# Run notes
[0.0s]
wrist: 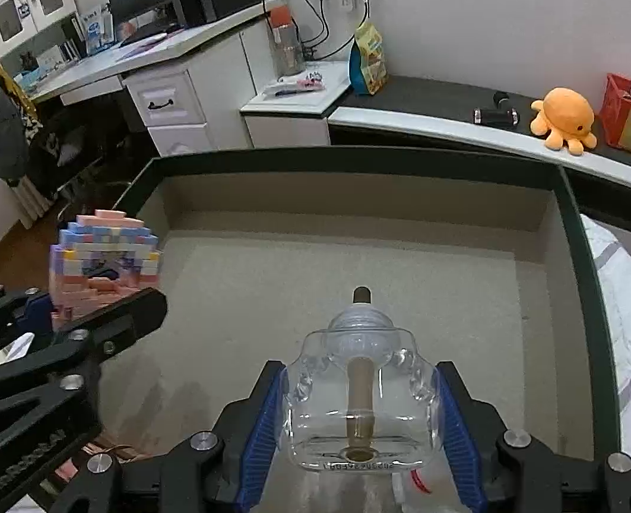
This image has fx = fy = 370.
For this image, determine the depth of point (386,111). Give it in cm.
96.2

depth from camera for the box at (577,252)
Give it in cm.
13.9

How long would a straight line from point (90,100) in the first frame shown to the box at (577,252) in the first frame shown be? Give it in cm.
190.3

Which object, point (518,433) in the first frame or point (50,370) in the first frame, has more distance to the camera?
point (50,370) in the first frame

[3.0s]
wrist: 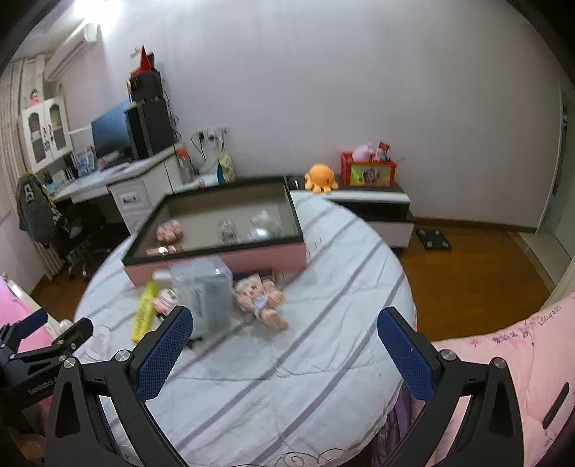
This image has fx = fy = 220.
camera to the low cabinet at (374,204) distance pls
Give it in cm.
117.1

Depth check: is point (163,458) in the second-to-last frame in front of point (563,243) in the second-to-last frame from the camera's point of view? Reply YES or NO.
YES

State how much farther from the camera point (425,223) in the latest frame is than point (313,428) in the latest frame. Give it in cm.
141.3

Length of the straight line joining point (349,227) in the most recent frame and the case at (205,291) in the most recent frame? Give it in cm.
27.5

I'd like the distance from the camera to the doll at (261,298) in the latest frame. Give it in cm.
24.0

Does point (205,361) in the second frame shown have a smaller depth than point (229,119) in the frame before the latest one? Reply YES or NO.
YES

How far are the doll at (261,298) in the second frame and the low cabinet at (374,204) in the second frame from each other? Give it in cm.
111.6

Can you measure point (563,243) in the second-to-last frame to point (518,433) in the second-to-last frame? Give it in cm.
12.9

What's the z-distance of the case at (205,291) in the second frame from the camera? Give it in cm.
20.1

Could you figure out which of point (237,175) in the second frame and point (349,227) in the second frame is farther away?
point (237,175) in the second frame

